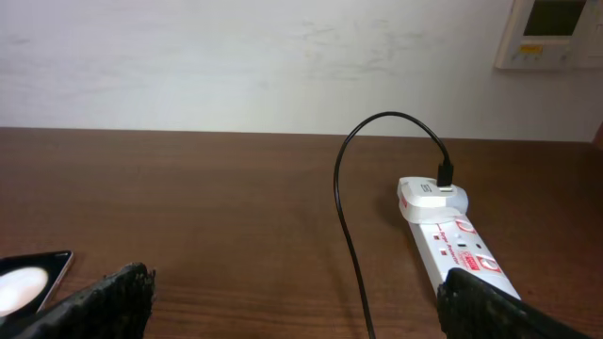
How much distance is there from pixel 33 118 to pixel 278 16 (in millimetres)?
555

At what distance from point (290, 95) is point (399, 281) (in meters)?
0.395

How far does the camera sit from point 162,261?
1.054 feet

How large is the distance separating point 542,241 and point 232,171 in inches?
16.55

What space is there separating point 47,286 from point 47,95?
0.492m

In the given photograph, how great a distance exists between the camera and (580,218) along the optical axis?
1.284 feet

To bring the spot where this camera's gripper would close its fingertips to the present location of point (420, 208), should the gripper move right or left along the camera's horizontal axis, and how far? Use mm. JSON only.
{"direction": "right", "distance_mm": 132}

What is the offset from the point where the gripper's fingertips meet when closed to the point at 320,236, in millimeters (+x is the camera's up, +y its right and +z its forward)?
(-45, 26, 262)

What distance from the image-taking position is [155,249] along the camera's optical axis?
1.109 ft

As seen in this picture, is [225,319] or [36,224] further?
[36,224]

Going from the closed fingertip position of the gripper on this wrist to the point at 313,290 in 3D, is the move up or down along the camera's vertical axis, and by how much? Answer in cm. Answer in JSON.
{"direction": "down", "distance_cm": 8.2}

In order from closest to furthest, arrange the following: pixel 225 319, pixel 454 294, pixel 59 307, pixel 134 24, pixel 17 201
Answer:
pixel 59 307 < pixel 454 294 < pixel 225 319 < pixel 17 201 < pixel 134 24

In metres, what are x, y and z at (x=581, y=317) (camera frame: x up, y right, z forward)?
(-0.131, 0.249, 0.268)

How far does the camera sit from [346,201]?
42.1cm

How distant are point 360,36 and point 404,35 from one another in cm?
7.5

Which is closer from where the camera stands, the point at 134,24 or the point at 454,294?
the point at 454,294

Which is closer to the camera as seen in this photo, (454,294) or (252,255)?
(454,294)

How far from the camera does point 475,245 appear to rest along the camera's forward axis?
0.311 metres

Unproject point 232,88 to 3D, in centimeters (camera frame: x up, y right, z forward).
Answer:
(15.4, -12.7, 58.2)

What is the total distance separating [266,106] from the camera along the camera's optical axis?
597 mm

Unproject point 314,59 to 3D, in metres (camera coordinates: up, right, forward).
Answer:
(0.196, 0.028, 0.549)

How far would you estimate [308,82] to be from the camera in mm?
570

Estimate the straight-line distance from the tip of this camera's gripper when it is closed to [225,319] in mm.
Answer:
205

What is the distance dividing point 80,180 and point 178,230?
0.220 m

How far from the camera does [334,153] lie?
0.545 metres

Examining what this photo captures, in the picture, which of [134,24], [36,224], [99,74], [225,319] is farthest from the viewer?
[99,74]

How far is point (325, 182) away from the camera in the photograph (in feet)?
1.516
